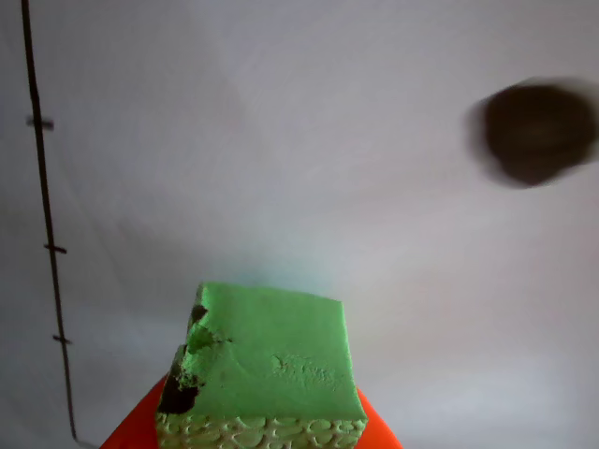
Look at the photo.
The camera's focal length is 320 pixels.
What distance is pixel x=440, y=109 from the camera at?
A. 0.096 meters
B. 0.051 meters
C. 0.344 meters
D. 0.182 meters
A.
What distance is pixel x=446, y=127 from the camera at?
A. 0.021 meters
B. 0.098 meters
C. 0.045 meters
B.
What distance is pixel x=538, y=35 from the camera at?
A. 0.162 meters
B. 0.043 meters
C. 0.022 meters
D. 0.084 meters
D.
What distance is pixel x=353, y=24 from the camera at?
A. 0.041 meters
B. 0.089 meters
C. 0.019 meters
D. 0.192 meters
B.
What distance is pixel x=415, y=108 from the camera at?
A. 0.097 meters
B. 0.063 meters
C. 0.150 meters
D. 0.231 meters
A.
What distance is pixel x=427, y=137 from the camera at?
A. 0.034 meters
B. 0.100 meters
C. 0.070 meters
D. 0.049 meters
B.
